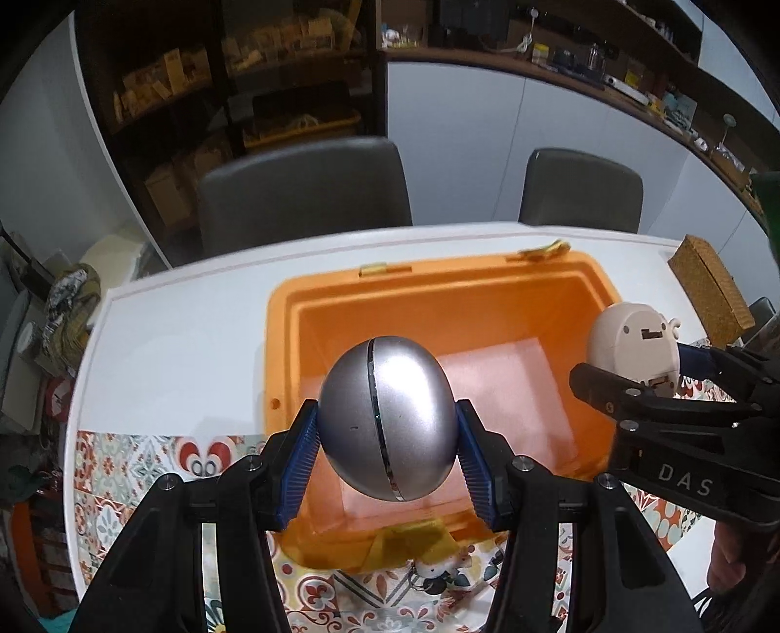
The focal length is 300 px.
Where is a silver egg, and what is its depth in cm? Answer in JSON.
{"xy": [385, 418], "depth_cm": 9.3}
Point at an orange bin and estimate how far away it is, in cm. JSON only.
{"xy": [464, 304], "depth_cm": 25.1}
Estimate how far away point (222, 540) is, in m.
0.04
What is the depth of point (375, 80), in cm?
58.6
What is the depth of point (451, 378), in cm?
31.6
